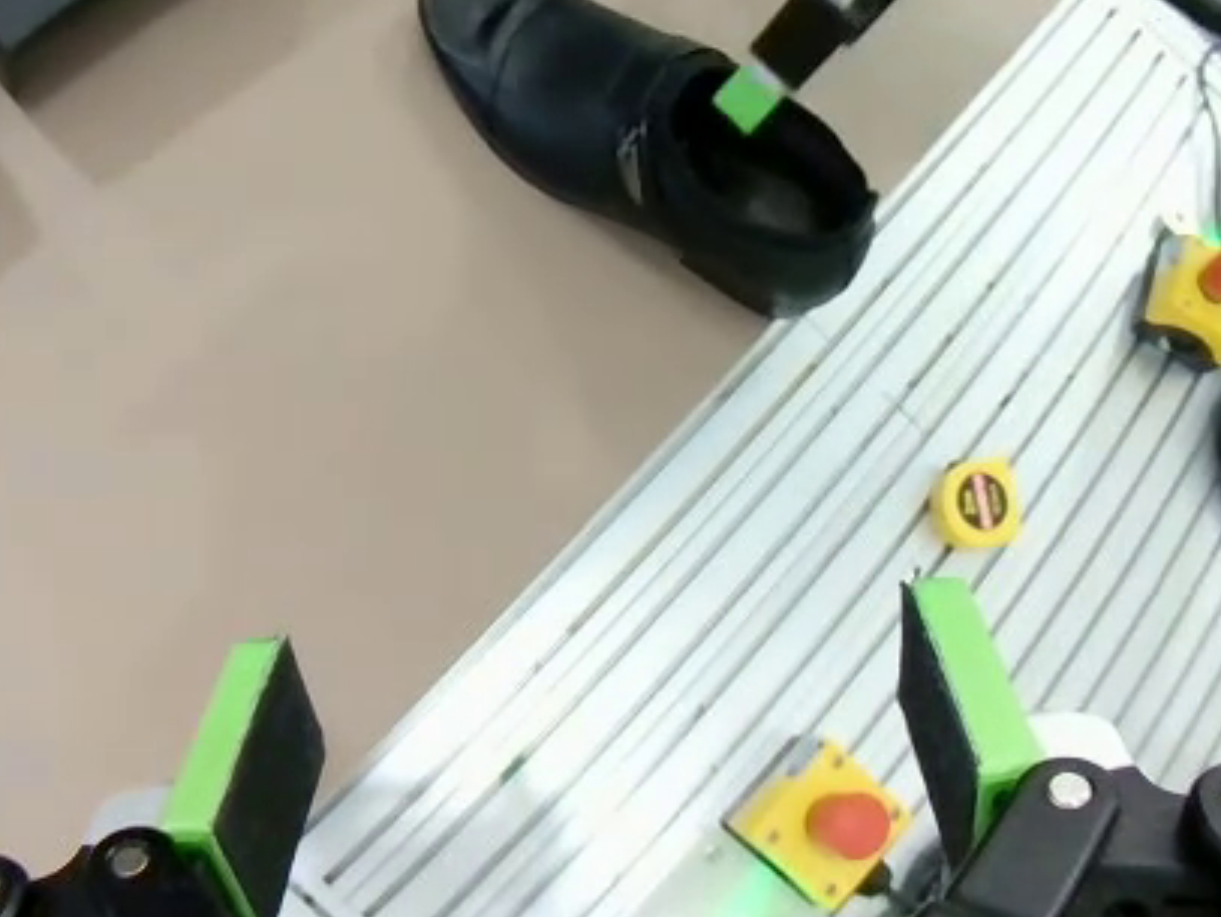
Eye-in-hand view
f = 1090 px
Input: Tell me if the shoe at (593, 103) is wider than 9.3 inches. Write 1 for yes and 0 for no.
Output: 0
